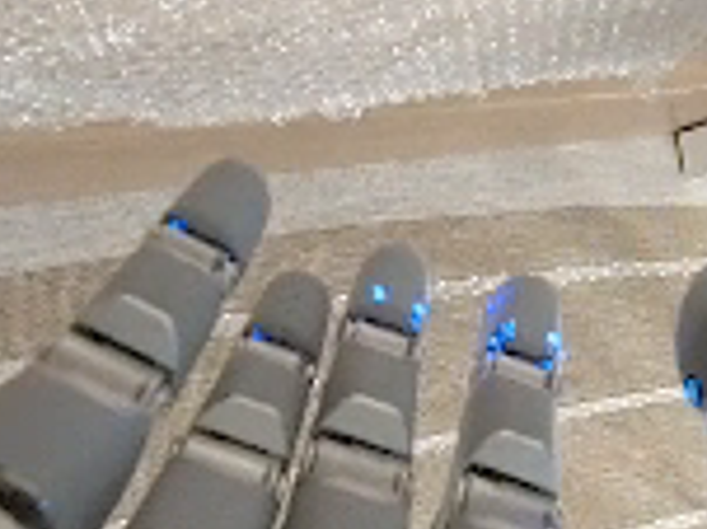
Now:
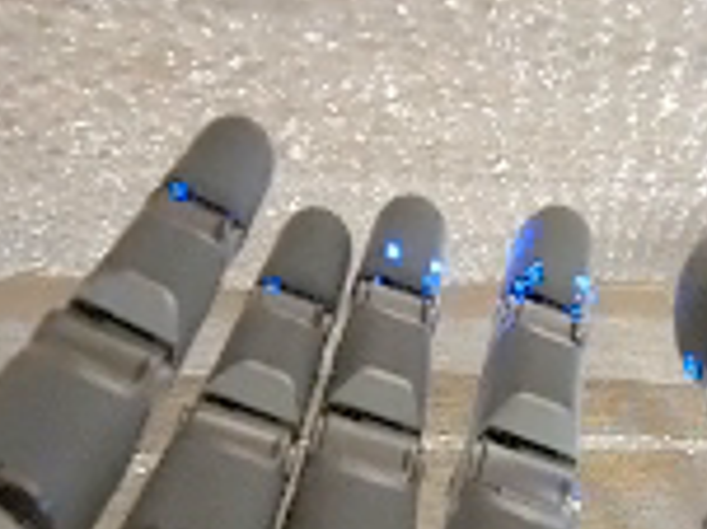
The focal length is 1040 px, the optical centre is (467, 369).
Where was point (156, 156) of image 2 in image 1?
out of view
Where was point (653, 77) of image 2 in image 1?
out of view
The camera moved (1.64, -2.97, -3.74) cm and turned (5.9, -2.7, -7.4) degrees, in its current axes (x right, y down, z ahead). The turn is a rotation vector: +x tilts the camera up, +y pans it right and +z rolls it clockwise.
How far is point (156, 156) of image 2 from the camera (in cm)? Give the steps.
In image 1: out of view, so can't triangulate
Depth by eye ≈ 31.5 cm
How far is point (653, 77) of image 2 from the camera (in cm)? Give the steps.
In image 1: out of view, so can't triangulate
Depth by eye ≈ 26.9 cm
